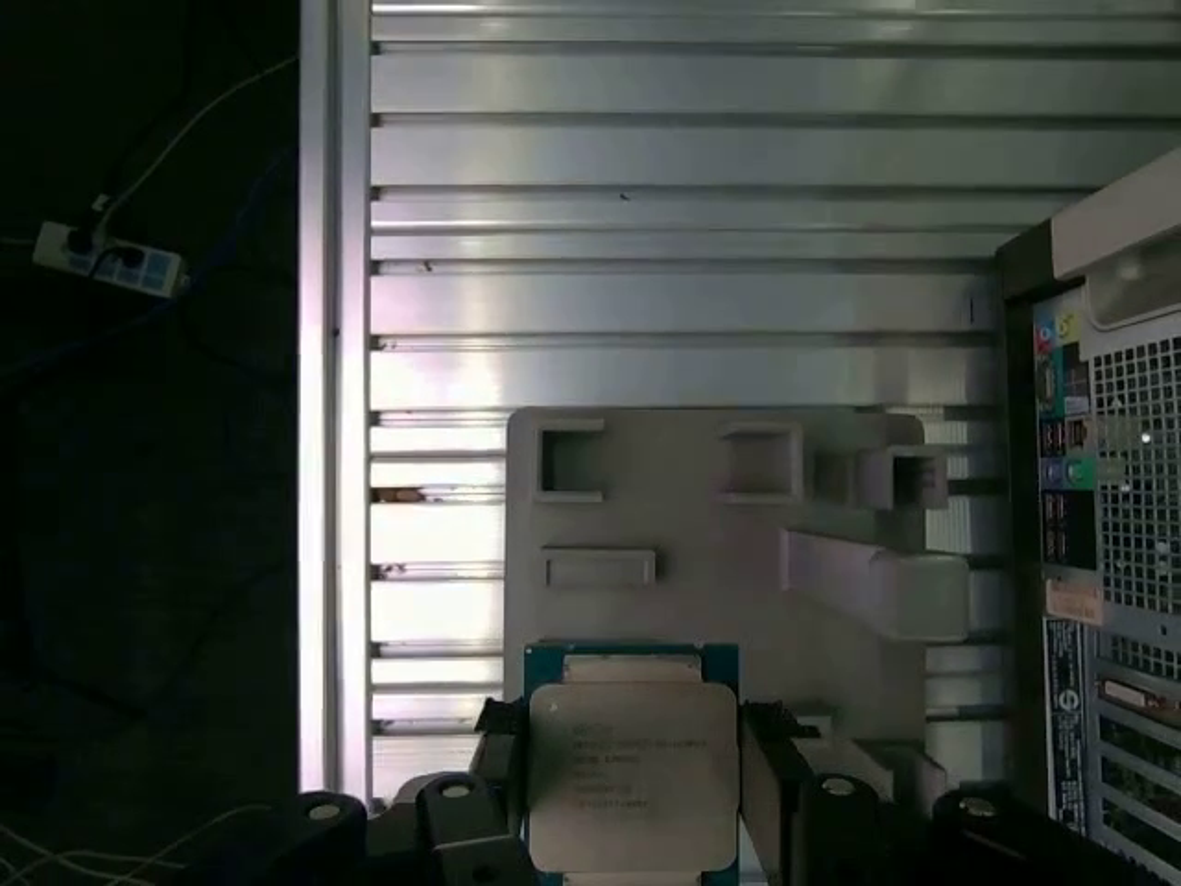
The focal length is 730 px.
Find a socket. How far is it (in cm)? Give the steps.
Location: (157, 275)
Opposite edges: (37, 242), (181, 278)
Apparent span = √((181 − 37)² + (278 − 242)²) = 148 px
Physical span ≈ 23.8 cm
Depth = focal length × physical span / apparent span = 730 × 23.8 / 148 = 117.4 cm
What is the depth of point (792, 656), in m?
0.374
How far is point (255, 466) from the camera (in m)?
1.179
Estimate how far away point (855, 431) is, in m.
0.380
